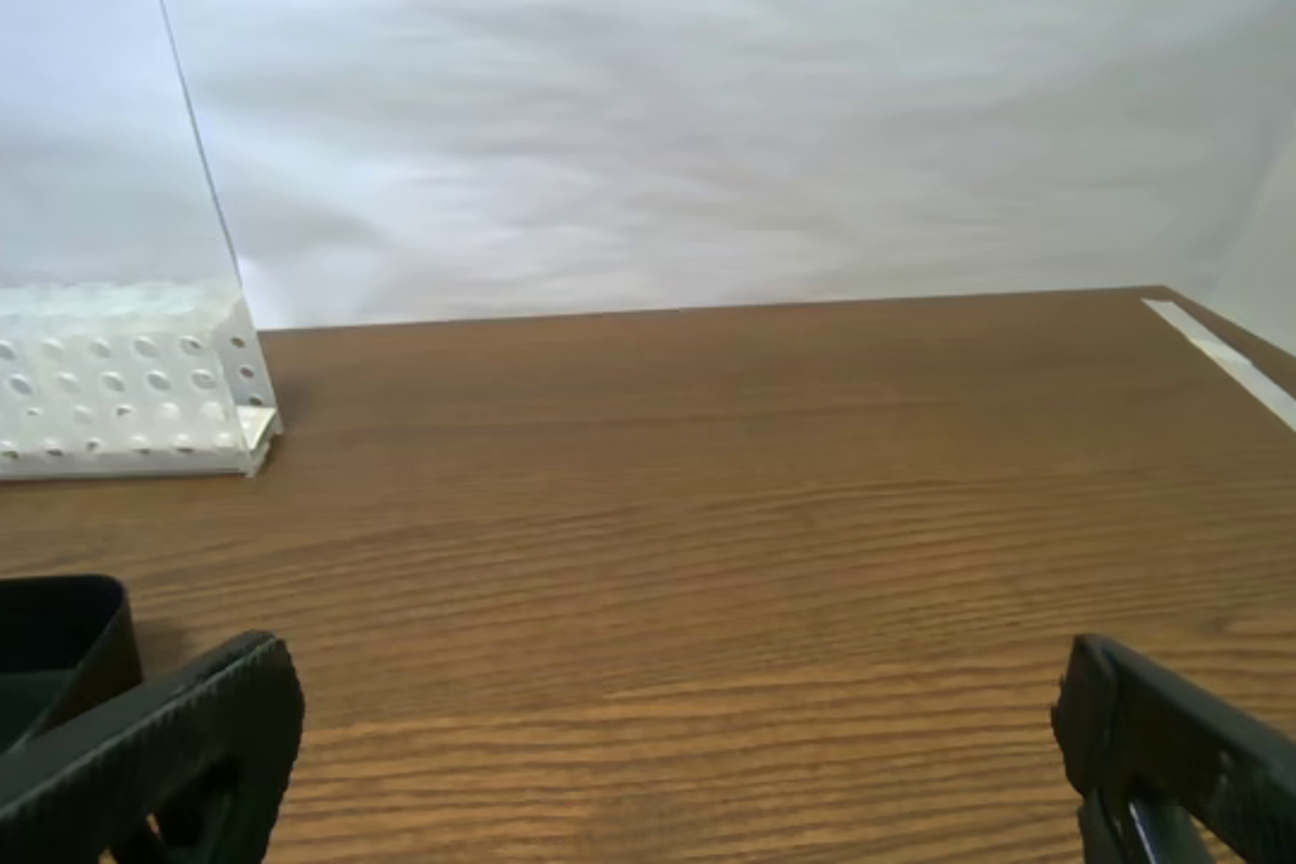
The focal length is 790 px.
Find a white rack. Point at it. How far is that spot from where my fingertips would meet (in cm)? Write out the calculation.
Where the fingertips would meet: pixel (683, 673), depth ≈ 9.8 cm
White rack: pixel (80, 380), depth ≈ 40.4 cm
Ahead = object depth - fingertip depth = 40.4 - 9.8 = 30.6 cm
Right of the fingertips ≈ -31.2 cm
Down from the fingertips ≈ -6.0 cm
Straight-line distance = √(ahead² + right² + down²) = √(30.6² + (-31.2)² + (-6.0)²) = 44.1 cm
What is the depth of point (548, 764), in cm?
28.6
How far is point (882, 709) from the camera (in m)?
0.310
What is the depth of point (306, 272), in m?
0.577
